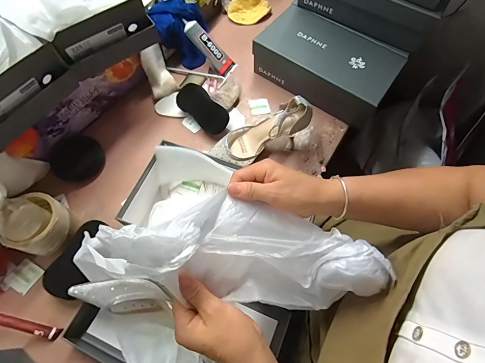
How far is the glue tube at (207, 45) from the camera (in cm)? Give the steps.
Edge pixels: (185, 23), (231, 73)
Physical span ≈ 15.9 cm
Span in pixels = √((231 - 185)² + (73 - 23)²) = 68 px
Focal length ≈ 310 px
Depth = focal length × physical span / span in pixels = 310 × 15.9 / 68 = 72.5 cm
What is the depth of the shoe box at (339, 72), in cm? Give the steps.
Edge pixels: (264, 28), (384, 95)
Physical span ≈ 31.5 cm
Span in pixels = √((384 - 264)² + (95 - 28)²) = 137 px
Depth = focal length × physical span / span in pixels = 310 × 31.5 / 137 = 71.3 cm
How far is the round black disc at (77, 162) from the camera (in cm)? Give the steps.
Edge pixels: (47, 159), (106, 159)
Physical span ≈ 11.5 cm
Span in pixels = 106 - 47 = 59 px
Depth = focal length × physical span / span in pixels = 310 × 11.5 / 59 = 60.4 cm
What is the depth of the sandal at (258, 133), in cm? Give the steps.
Edge pixels: (219, 159), (312, 108)
Physical span ≈ 20.7 cm
Span in pixels = √((312 - 219)² + (159 - 108)²) = 106 px
Depth = focal length × physical span / span in pixels = 310 × 20.7 / 106 = 60.5 cm
